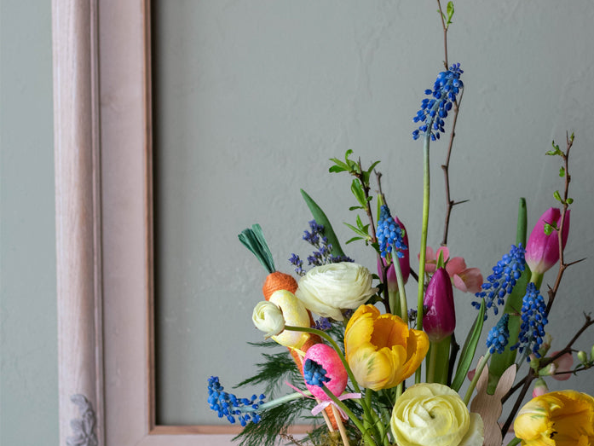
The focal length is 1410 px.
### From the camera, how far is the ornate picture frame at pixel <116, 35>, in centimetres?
Around 124.9 centimetres

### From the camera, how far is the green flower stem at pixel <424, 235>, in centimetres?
Around 104.2 centimetres

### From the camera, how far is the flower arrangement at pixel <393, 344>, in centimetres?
Around 97.6 centimetres

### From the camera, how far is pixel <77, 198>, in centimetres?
Around 124.4 centimetres

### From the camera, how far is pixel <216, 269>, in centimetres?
Around 127.1 centimetres

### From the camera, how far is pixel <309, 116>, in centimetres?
Around 126.9 centimetres

